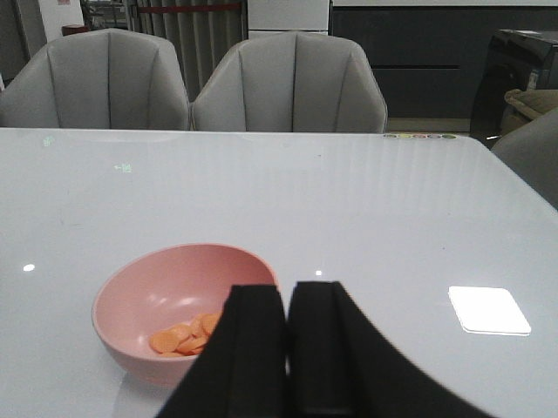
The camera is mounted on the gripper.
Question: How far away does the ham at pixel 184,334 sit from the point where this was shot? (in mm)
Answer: 340 mm

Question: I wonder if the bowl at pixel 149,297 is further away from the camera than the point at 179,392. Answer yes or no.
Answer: yes

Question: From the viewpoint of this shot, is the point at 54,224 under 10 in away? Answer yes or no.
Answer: no

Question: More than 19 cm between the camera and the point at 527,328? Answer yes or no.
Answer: yes

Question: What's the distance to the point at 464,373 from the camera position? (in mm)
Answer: 324 mm

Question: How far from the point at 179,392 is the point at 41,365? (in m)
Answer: 0.320 m

